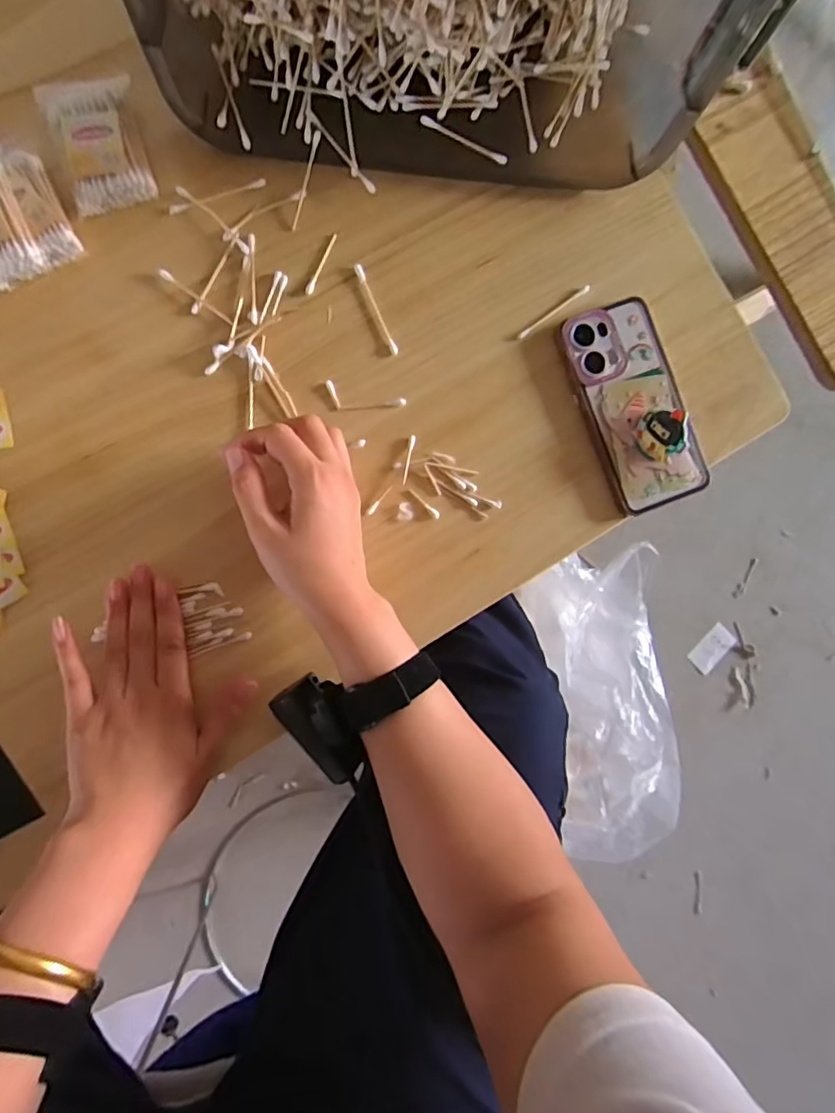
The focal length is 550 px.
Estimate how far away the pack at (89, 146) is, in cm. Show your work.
Opposite edges: (76, 80), (110, 212)
Actual size parallel to the image plane ≈ 9.9 cm
Apparent size = √((110 - 76)² + (212 - 80)²) = 136 px
Distance from the camera = focal length × actual size / apparent size = 550 × 9.9 / 136 = 40.0 cm
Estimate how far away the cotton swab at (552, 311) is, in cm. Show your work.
Opposite edges: (514, 341), (590, 285)
Actual size parallel to the image plane ≈ 7.5 cm
Apparent size = √((590 - 514)² + (341 - 285)²) = 94 px
Distance from the camera = focal length × actual size / apparent size = 550 × 7.5 / 94 = 43.9 cm
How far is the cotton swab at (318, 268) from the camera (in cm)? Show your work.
Opposite edges: (334, 232), (306, 297)
Actual size parallel to the image plane ≈ 5.4 cm
Apparent size = √((334 - 306)² + (297 - 232)²) = 71 px
Distance from the camera = focal length × actual size / apparent size = 550 × 5.4 / 71 = 41.8 cm
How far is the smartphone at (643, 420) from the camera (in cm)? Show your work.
Opposite edges: (596, 309), (669, 502)
Actual size parallel to the image plane ≈ 16.2 cm
Apparent size = √((669 - 596)² + (502 - 309)²) = 206 px
Distance from the camera = focal length × actual size / apparent size = 550 × 16.2 / 206 = 43.3 cm
